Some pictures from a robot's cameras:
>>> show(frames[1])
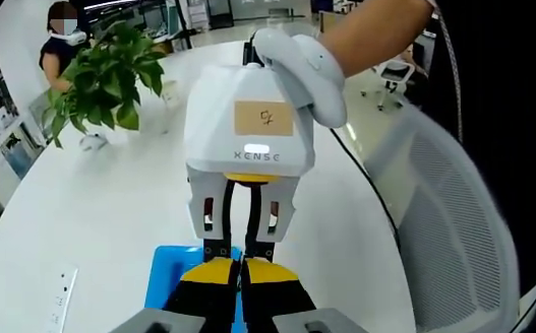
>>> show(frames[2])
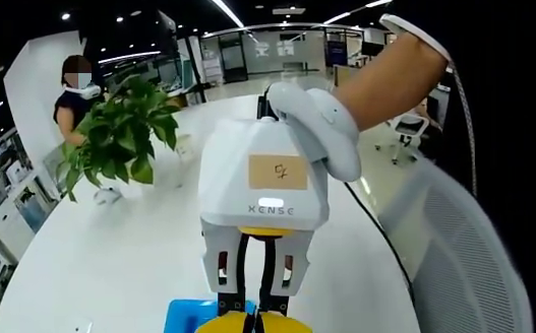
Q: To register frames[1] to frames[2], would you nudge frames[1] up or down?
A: down
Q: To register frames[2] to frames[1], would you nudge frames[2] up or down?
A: up
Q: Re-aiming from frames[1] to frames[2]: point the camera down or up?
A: up
